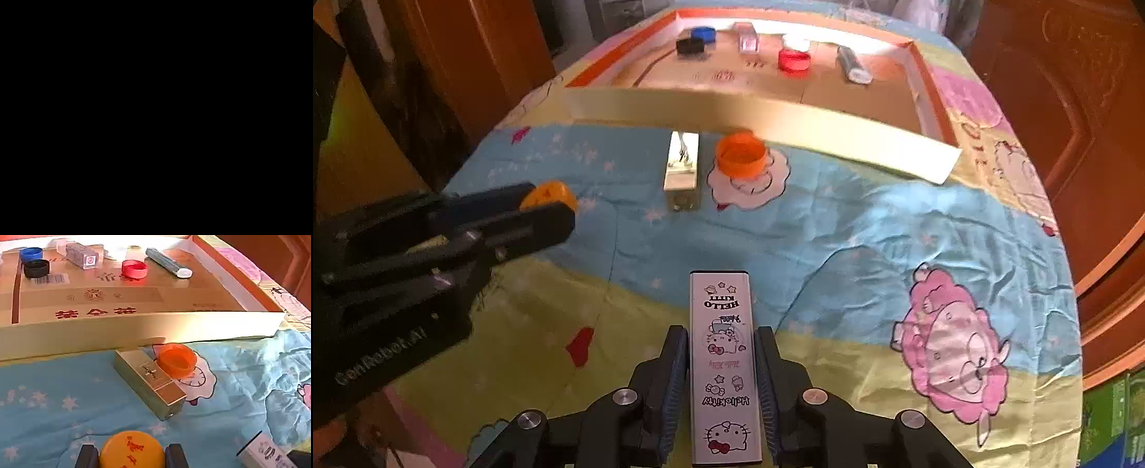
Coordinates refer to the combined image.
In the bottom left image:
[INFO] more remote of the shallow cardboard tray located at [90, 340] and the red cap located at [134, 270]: red cap
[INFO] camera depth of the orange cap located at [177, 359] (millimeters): 215
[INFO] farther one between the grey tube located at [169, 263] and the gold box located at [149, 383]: grey tube
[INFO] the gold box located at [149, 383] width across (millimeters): 24
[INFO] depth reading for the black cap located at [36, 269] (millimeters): 273
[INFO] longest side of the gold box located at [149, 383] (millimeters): 59
